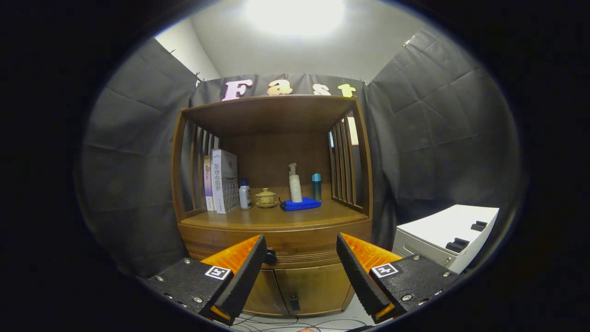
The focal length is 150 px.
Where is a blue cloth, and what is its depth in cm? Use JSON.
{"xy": [310, 203], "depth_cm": 53.1}
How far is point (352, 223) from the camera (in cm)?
34.3
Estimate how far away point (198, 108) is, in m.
0.342
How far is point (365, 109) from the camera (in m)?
1.290
